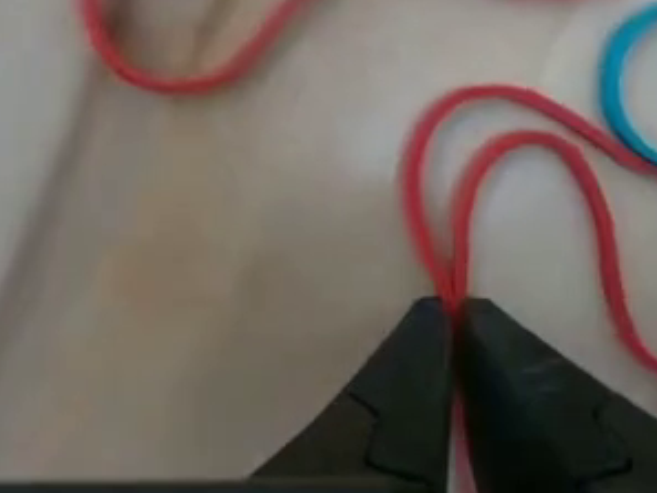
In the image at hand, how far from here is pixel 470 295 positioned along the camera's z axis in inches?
4.43

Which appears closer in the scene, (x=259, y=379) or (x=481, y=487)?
(x=481, y=487)

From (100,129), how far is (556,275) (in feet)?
0.240

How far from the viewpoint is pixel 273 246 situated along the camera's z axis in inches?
4.35

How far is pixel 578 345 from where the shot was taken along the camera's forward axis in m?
0.114

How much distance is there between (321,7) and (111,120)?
0.115 ft

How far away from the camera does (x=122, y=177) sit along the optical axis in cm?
10.9

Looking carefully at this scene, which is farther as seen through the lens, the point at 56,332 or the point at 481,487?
the point at 56,332

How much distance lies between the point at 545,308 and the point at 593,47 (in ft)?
0.137

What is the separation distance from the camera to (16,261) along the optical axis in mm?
110

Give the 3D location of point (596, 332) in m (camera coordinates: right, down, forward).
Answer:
(0.043, 0.014, 0.114)

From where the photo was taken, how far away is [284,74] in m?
0.107

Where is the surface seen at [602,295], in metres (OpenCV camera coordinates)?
(0.044, 0.008, 0.113)

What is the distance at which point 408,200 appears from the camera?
0.110m

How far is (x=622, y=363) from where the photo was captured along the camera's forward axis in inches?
4.50

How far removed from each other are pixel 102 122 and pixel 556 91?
6.9 centimetres
